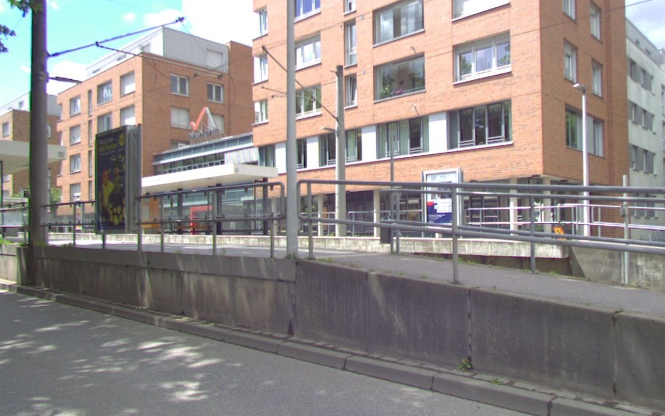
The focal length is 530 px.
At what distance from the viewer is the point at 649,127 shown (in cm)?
3679

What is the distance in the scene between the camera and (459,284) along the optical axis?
4767 mm

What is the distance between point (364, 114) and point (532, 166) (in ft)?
30.8

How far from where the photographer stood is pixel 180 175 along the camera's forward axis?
24.4m

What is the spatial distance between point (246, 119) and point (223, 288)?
1784 inches

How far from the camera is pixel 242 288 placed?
684 centimetres

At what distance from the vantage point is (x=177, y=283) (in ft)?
26.2

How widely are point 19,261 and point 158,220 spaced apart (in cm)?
584

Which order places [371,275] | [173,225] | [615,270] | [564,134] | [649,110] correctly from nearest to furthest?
[371,275] < [173,225] < [615,270] < [564,134] < [649,110]

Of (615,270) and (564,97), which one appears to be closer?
(615,270)

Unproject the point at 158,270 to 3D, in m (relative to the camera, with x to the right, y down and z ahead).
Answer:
(-2.67, 0.94, 8.41)

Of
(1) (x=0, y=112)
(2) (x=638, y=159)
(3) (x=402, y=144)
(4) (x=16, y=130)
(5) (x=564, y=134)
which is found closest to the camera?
(5) (x=564, y=134)

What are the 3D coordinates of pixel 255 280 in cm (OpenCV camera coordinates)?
(-96, 88, 671)

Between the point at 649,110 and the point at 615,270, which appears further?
the point at 649,110

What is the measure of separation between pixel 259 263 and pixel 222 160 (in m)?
32.8

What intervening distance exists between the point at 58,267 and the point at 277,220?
6906 mm

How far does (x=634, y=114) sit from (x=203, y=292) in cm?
3569

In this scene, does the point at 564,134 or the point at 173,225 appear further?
the point at 564,134

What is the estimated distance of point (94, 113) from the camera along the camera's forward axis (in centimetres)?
5042

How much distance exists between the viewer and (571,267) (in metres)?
12.5

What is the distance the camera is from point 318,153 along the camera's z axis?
2973cm

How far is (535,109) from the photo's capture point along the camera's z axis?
68.2 ft

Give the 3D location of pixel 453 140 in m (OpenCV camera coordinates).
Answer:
(5.49, -3.01, 24.03)
